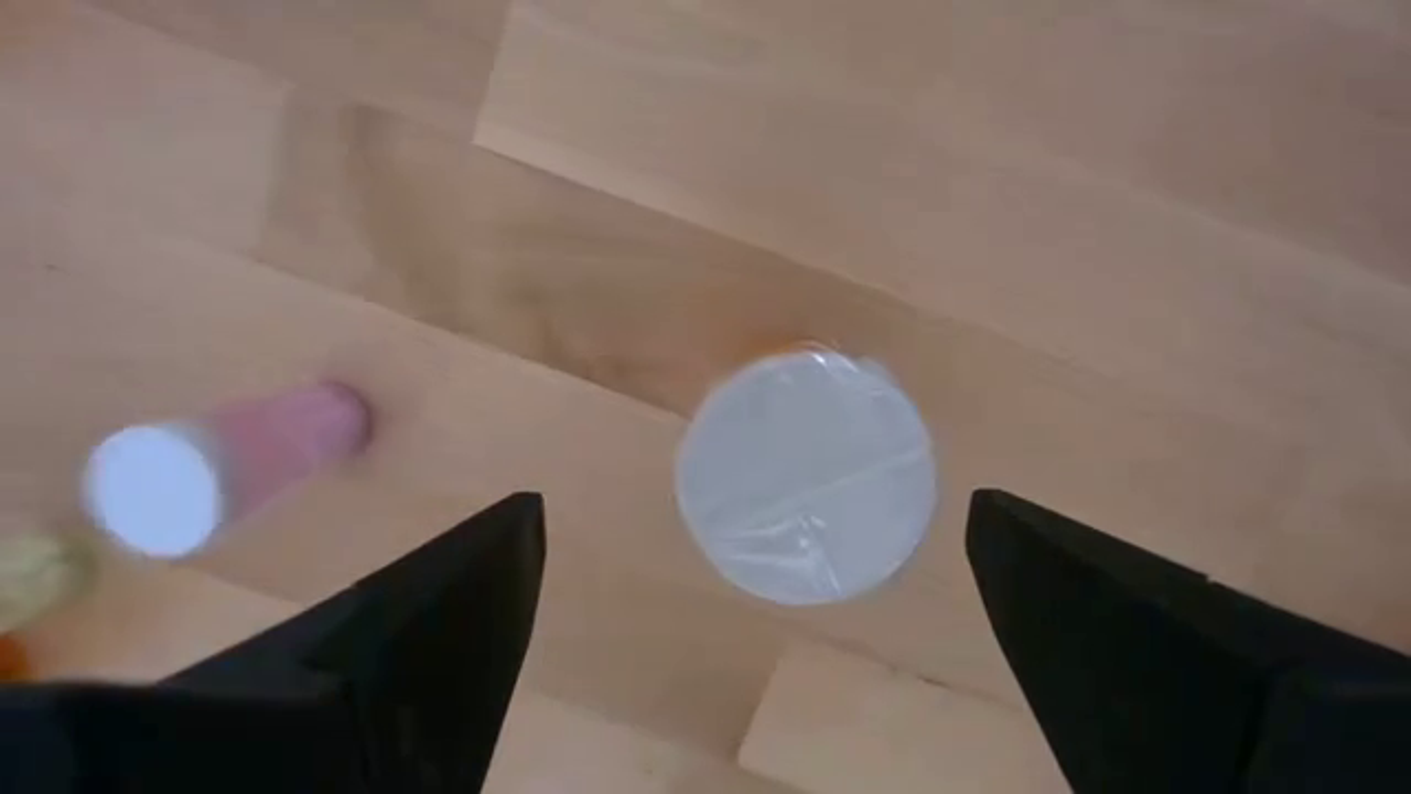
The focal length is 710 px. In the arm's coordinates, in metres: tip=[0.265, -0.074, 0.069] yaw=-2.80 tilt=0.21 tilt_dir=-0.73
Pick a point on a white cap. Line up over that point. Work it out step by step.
White cap: at (805, 462)
Going straight down, the gripper lands at: (768, 486)
Gap right in the image ≈ 0.007 m
Gap up in the image ≈ 0.004 m
Image right, in the arm's axes = (cos(yaw), sin(yaw)) = (cos(-2.80), sin(-2.80)) = (-0.942, -0.335)
Image up, in the arm's axes = (-sin(yaw), cos(yaw)) = (0.335, -0.942)
Move = gap right × image right + gap up × image up = 0.007 × (-0.942, -0.335) + 0.004 × (0.335, -0.942) = (-0.005, -0.006) m
Target = tip + move = (0.265, -0.074) + (-0.005, -0.006) = (0.260, -0.080) m
Length of the move = √((-0.005)² + (-0.006)²) = 0.008 m
Lined up already (within 0.02 m)? 0.008 < 0.02, so yes
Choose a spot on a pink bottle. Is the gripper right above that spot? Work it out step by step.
Pink bottle: at (184, 475)
Going straight down, the gripper lands at: (768, 486)
Gap right in the image ≈ -0.110 m
Gap up in the image ≈ -0.002 m
Image right, in the arm's axes = (cos(yaw), sin(yaw)) = (cos(-2.80), sin(-2.80)) = (-0.942, -0.335)
Image up, in the arm's axes = (-sin(yaw), cos(yaw)) = (0.335, -0.942)
Move = gap right × image right + gap up × image up = -0.110 × (-0.942, -0.335) + (-0.002) × (0.335, -0.942) = (0.103, 0.039) m
Target = tip + move = (0.265, -0.074) + (0.103, 0.039) = (0.368, -0.035) m
Length of the move = √(0.103² + 0.039²) = 0.110 m
Lined up (within 0.02 m)? 0.110 ≥ 0.02, so no
